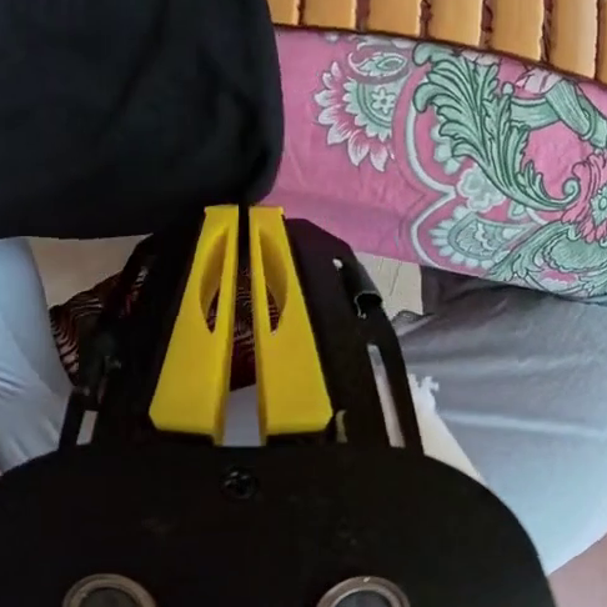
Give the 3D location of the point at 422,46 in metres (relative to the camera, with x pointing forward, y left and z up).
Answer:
(0.101, -0.048, 0.087)

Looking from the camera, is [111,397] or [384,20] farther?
[384,20]

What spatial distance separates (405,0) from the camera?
3.55 inches

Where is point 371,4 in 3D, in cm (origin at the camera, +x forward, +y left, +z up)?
(9.3, -3.0, 10.2)

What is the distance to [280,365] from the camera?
2.89 inches

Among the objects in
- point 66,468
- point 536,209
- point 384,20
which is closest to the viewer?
point 66,468

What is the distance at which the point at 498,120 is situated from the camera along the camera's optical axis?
4.23 inches

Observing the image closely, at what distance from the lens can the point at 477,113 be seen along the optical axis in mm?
108

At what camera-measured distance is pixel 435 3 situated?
8.9 centimetres

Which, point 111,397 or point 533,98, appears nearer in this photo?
point 111,397

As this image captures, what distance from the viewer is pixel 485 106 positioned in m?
0.106

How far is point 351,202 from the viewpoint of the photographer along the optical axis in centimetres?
14.2

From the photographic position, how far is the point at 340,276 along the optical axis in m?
0.091

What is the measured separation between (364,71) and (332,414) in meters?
0.114

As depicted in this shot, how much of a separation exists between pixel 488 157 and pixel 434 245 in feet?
0.143

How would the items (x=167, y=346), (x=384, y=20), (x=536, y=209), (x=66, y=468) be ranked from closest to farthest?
(x=66, y=468)
(x=167, y=346)
(x=384, y=20)
(x=536, y=209)

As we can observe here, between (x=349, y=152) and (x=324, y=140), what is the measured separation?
0.011m

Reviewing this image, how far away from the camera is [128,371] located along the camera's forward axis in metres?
0.066

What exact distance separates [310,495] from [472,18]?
0.142 meters

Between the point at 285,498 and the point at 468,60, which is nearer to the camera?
the point at 285,498

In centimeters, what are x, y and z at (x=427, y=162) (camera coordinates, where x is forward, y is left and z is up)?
(12.3, -4.9, 5.0)

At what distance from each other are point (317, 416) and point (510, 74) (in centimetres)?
12.6
